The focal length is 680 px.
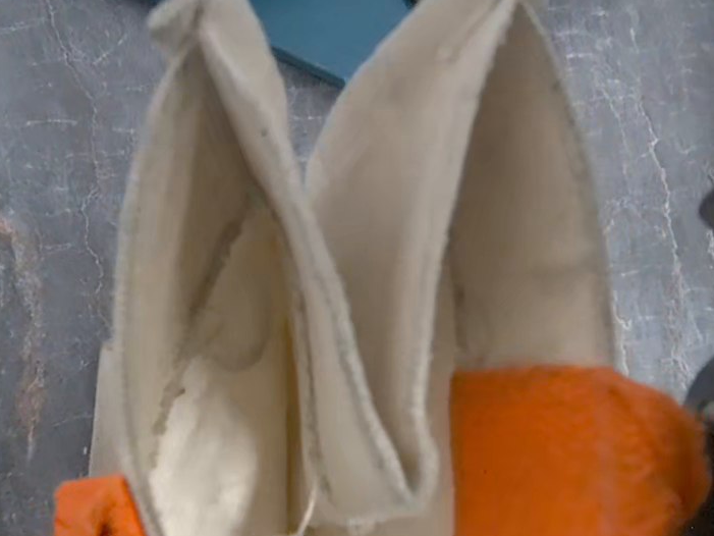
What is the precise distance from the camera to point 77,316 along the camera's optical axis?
297 millimetres

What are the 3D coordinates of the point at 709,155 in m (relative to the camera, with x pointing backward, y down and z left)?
(-0.411, -0.057, -0.200)

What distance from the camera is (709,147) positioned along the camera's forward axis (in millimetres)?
413

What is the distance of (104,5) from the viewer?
0.347 m

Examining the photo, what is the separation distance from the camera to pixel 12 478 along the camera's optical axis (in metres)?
0.269

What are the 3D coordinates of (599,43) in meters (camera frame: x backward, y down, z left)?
(-0.416, -0.116, -0.137)

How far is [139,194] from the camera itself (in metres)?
0.081

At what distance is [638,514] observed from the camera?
8.1cm

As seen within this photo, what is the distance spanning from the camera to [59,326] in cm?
29.3

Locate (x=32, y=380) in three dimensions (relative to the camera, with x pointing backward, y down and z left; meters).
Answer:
(-0.283, 0.046, 0.139)

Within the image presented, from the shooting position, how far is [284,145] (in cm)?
8.3

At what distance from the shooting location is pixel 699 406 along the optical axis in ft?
0.396
